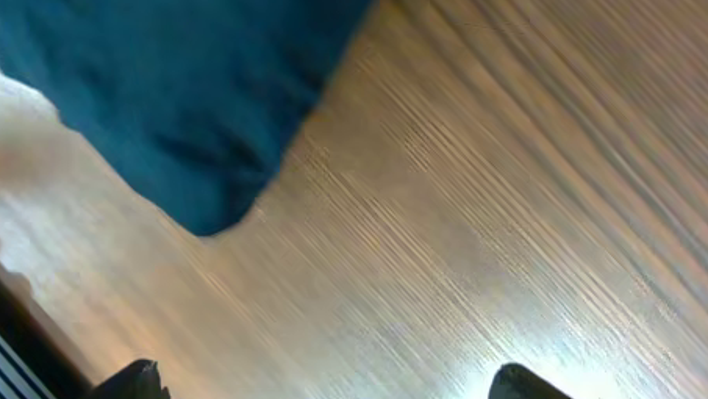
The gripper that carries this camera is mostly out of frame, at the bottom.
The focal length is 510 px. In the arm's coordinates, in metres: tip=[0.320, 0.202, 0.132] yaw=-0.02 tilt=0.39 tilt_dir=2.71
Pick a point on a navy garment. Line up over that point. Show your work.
Navy garment: pixel (175, 24)
Spot straight below the gripper: (440, 198)
Offset right in the picture ≈ -0.127 m
Offset up in the picture ≈ 0.074 m
Picture right, in the arm's axes = (cos(yaw), sin(yaw)) = (cos(-0.02), sin(-0.02)) = (1.000, -0.020)
Picture up, in the arm's axes = (-sin(yaw), cos(yaw)) = (0.020, 1.000)
Move = offset right · picture right + offset up · picture up = -0.127 · (1.000, -0.020) + 0.074 · (0.020, 1.000) = (-0.126, 0.077) m
Target = tip + move = (0.320, 0.202) + (-0.126, 0.077) = (0.194, 0.279) m
Distance to move = √((-0.126)² + 0.077²) = 0.148 m
Lined up to begin with (within 0.02 m)? 0.148 ≥ 0.02, so no
